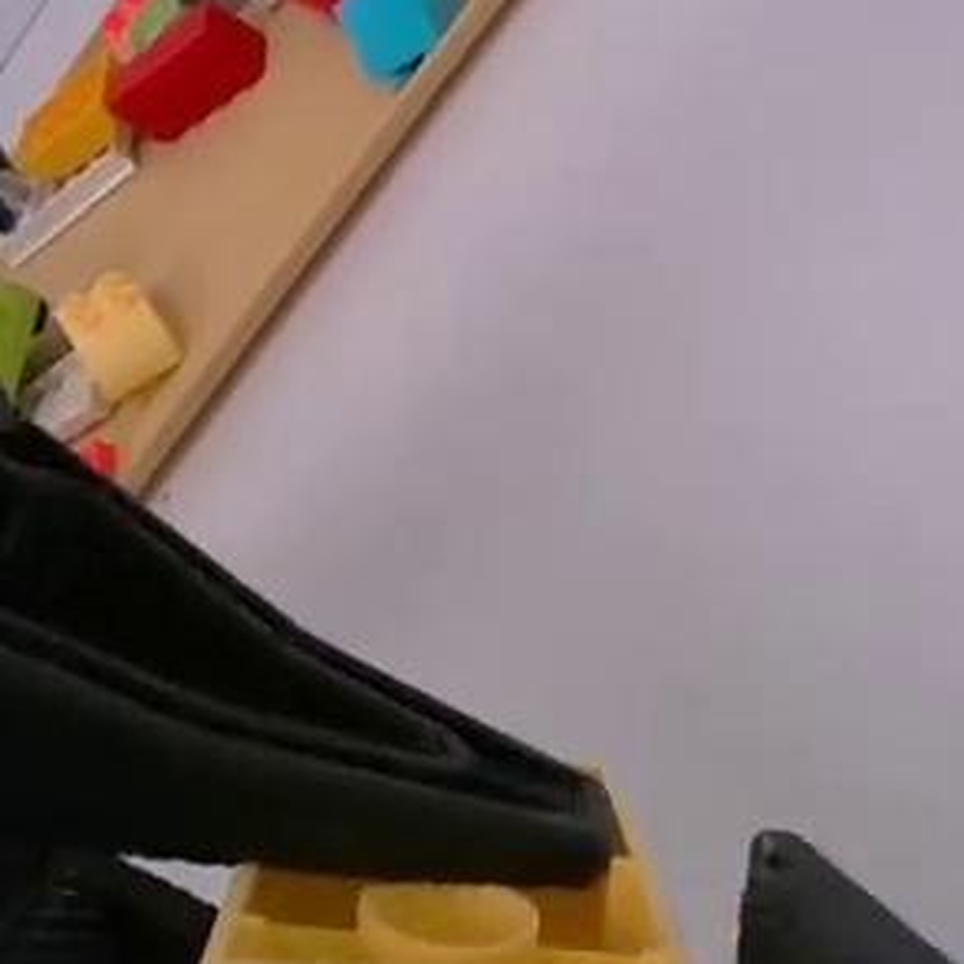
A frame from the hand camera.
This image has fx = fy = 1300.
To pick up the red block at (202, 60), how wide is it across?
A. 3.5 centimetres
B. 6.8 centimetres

A. 3.5 centimetres

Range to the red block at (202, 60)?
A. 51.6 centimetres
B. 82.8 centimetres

A. 51.6 centimetres

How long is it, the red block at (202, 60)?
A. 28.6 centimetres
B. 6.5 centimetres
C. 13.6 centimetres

B. 6.5 centimetres

